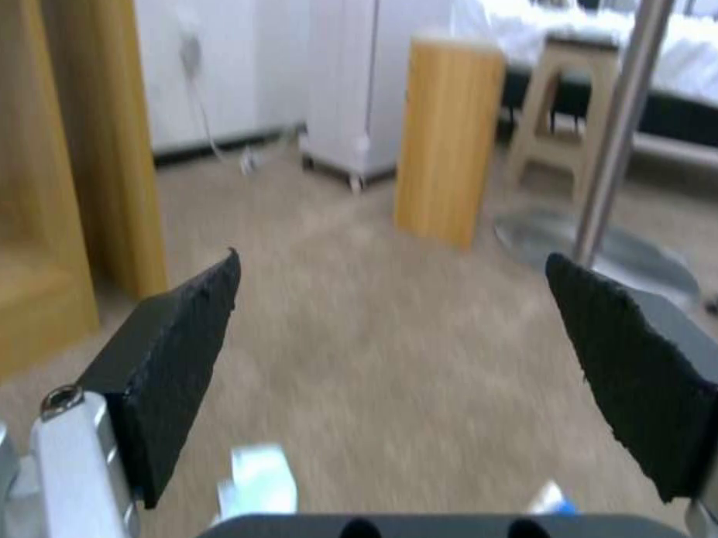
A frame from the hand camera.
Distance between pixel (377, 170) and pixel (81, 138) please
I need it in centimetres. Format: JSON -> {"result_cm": 92.0}
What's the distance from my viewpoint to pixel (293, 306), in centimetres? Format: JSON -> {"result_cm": 77.7}
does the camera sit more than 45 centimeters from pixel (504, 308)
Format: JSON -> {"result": true}
